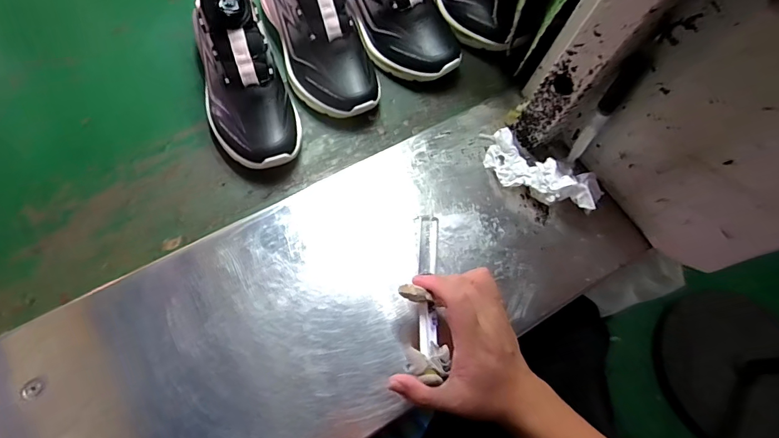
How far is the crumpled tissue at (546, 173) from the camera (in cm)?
46.8
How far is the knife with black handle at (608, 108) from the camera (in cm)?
42.5
